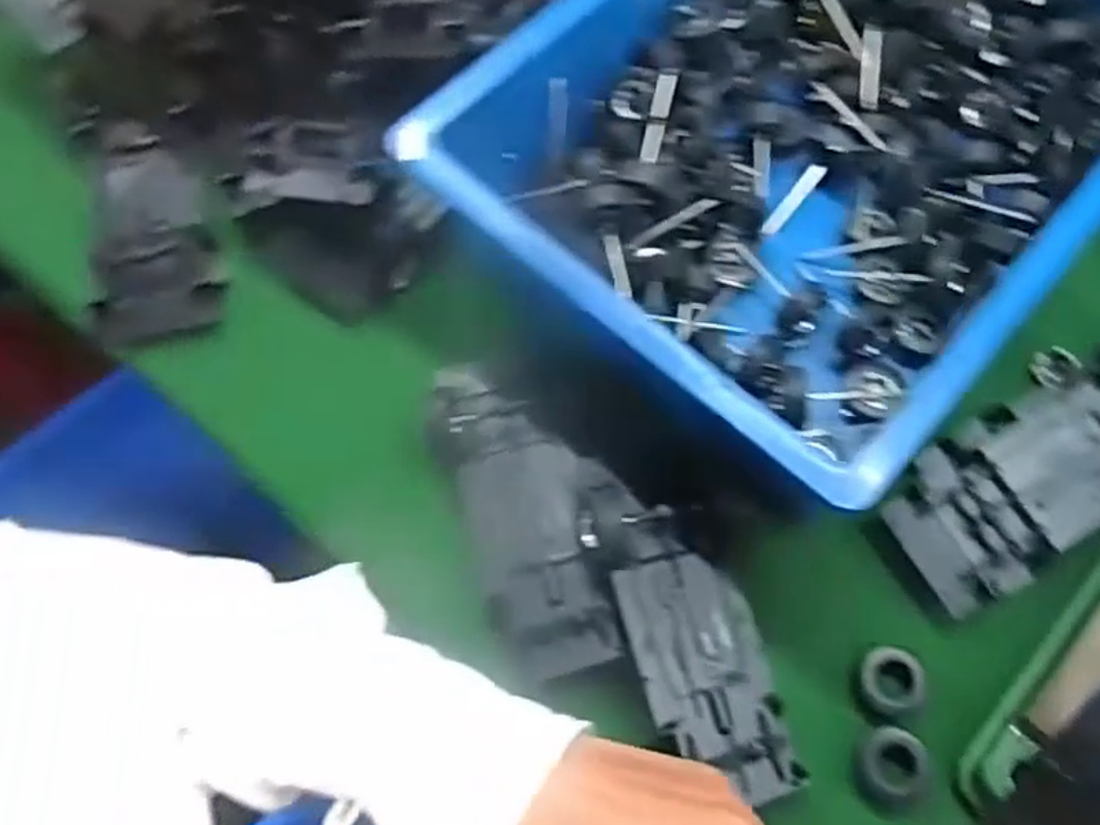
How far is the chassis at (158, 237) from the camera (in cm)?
55.9
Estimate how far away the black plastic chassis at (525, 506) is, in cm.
49.5
